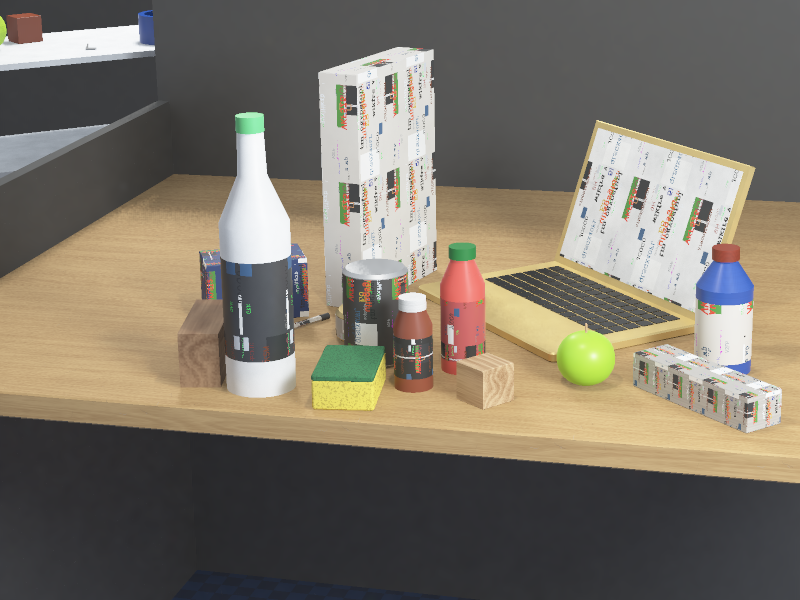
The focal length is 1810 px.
What's the distance from my viewpoint to the cube near (485, 380) (cm)? -> 189 centimetres
What's the distance from my viewpoint to the point at (674, 480) (cm)? -> 289 centimetres
What's the distance from my viewpoint to the point at (628, 255) (cm)? -> 226 centimetres
